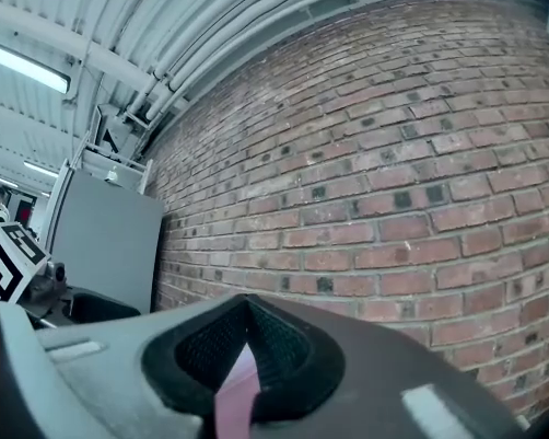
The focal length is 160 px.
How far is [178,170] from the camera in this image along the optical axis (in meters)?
0.948

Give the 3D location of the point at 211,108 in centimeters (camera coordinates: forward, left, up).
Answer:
(93.7, 40.4, 75.7)

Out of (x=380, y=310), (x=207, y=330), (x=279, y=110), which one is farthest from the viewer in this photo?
(x=279, y=110)

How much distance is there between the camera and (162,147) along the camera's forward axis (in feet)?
4.361

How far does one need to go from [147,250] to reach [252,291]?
23.91 inches

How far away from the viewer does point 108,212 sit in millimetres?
519

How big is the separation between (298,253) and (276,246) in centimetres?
6.8

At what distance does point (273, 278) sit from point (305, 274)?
0.092 meters

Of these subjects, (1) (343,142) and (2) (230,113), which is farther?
(2) (230,113)

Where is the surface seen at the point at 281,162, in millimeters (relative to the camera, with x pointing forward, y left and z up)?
(533, -26, 187)

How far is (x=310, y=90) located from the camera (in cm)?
54.2

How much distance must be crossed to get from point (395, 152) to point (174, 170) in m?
1.194

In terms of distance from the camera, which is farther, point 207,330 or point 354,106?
point 354,106

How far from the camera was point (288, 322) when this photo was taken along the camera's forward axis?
0.238 feet

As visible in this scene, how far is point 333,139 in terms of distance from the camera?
0.459 meters

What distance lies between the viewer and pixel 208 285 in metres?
0.569

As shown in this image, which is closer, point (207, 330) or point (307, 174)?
point (207, 330)

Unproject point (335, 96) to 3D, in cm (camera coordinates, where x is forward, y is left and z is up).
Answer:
(48.2, -22.1, 41.1)

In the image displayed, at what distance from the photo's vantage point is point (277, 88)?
64.1 centimetres

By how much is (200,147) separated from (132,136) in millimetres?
1483

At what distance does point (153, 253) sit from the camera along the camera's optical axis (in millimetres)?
705

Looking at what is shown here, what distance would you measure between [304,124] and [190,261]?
709 mm

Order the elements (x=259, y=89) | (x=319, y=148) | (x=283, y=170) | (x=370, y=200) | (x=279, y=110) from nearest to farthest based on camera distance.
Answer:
(x=370, y=200), (x=319, y=148), (x=283, y=170), (x=279, y=110), (x=259, y=89)
